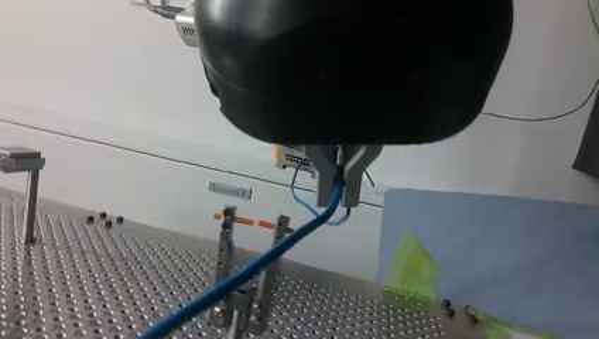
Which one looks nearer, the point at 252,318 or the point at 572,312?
the point at 252,318

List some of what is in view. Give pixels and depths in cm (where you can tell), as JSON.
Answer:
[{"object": "blue cable", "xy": [269, 257]}, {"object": "post", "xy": [225, 245], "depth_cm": 22.0}]

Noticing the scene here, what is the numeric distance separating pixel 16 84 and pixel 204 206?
89.5 centimetres

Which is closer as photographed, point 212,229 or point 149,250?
point 149,250

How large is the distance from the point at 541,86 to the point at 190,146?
0.985 meters

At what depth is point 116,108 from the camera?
1.419 m

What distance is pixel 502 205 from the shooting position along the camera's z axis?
986 mm

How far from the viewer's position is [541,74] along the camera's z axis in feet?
3.635

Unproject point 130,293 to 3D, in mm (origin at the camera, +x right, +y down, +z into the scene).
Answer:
(-185, 117, 458)

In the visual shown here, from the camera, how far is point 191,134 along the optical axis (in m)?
1.382

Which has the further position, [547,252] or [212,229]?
[212,229]

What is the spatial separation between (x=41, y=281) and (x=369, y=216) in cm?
75.9

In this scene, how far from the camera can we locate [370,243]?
3.527ft

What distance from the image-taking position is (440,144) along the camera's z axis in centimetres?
117.5

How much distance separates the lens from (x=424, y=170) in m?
1.190

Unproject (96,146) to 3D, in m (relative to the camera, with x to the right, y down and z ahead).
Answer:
(-0.564, -0.100, 1.170)

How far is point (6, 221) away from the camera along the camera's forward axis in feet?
1.901

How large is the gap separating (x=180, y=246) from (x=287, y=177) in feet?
1.836
